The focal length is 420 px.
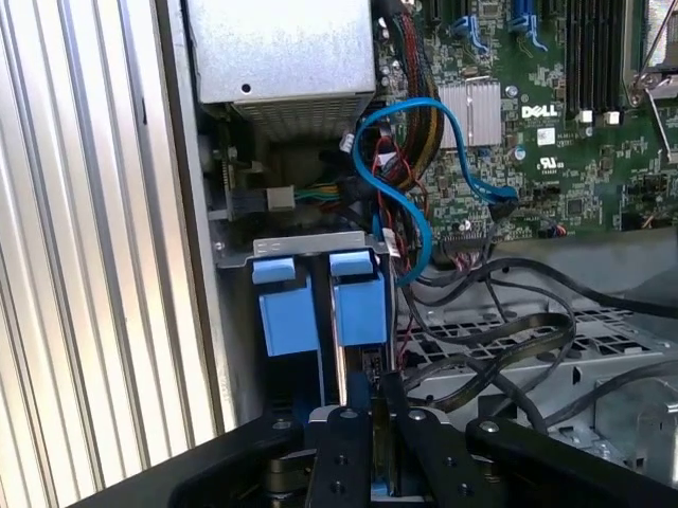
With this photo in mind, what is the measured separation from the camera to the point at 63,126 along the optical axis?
0.298 metres

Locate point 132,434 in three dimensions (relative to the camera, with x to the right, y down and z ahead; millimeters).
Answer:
(-165, 140, 333)

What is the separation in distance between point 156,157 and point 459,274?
9.47 inches

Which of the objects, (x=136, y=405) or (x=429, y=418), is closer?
(x=429, y=418)

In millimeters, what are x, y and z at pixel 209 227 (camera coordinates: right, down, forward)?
(-46, -12, 151)

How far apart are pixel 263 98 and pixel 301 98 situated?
0.013 metres

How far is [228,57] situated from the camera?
0.144 metres

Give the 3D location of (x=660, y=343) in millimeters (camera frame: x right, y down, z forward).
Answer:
(199, 52, 256)

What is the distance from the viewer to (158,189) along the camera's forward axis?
1.029 feet

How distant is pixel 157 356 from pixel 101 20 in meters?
0.249

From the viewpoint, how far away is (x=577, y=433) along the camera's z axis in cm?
25.0

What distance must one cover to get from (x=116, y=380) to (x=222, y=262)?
22.8cm

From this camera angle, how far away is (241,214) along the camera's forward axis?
180mm

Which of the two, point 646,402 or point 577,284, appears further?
point 577,284

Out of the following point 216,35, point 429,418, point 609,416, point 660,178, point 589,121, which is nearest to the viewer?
point 429,418

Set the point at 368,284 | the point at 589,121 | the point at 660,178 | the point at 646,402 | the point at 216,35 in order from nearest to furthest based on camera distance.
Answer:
the point at 216,35
the point at 368,284
the point at 646,402
the point at 589,121
the point at 660,178

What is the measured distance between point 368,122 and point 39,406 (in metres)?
0.327

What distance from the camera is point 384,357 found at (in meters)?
0.182

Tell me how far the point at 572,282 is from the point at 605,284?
0.037 m

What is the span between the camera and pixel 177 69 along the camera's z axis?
0.457 ft

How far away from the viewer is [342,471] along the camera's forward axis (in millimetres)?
80

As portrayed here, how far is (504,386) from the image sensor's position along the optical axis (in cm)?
23.8
